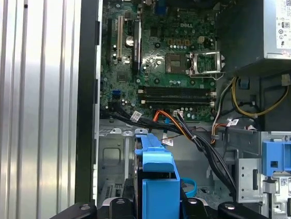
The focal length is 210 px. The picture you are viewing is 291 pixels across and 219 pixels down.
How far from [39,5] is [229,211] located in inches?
19.58

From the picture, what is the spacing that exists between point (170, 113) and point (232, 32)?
191 millimetres

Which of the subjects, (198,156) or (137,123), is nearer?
(137,123)

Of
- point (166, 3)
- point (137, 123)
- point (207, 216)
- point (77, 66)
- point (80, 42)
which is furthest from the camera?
point (77, 66)

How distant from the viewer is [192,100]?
0.420 m

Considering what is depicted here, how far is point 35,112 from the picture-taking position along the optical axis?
1.353 ft

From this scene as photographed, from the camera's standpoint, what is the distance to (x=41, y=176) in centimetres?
40.8

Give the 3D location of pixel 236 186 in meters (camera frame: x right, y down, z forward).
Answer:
(0.128, 0.108, 0.290)

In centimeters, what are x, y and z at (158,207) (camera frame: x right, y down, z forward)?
(0.7, 5.4, 11.3)

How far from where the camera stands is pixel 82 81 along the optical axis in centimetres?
25.3

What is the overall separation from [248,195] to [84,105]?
0.827ft

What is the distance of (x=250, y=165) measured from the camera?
0.286 meters

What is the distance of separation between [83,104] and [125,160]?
93 mm

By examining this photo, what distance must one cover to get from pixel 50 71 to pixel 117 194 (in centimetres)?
27.9

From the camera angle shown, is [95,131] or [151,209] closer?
[151,209]

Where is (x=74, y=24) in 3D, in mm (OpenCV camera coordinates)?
(-151, -180, 430)

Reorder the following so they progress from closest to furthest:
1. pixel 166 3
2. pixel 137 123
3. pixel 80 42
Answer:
pixel 80 42
pixel 137 123
pixel 166 3

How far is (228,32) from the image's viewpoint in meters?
0.403

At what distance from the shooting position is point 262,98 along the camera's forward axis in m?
0.452

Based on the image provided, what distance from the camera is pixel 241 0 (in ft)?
1.167

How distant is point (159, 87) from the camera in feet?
1.368

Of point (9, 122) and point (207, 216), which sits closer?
point (207, 216)

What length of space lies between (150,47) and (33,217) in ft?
1.383
